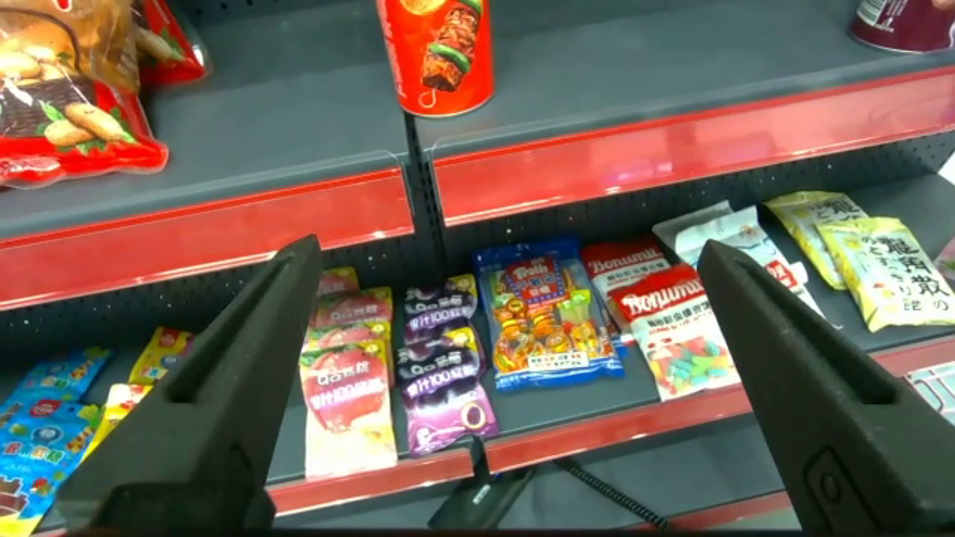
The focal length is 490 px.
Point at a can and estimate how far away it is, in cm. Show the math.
Position in the image: (436, 30)
Edges: (389, 59), (492, 54)
Size in pixels = √((492 - 389)² + (59 - 54)²) = 103 px
Physical size ≈ 6.3 cm
Depth = focal length · physical size / size in pixels = 490 · 6.3 / 103 = 30.0 cm
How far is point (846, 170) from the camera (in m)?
0.78
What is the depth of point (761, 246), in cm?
68.8
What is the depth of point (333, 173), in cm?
28.0
